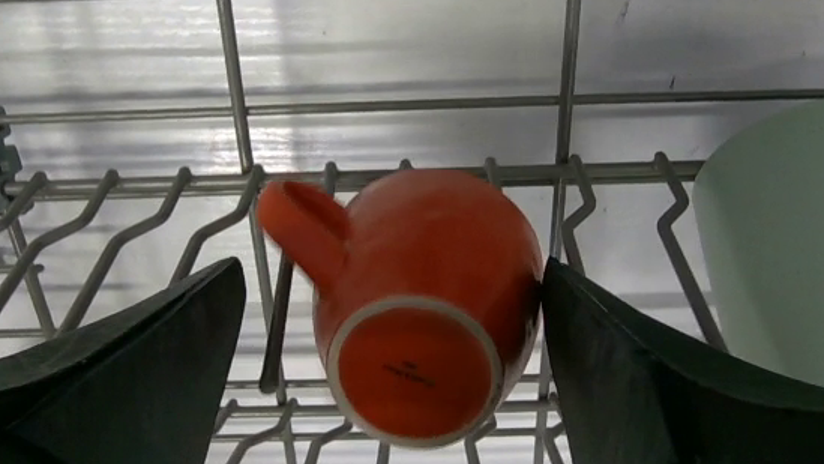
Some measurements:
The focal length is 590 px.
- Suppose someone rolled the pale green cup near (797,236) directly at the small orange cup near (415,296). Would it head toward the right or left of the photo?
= left
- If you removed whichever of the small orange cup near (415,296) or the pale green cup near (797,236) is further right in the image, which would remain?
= the small orange cup
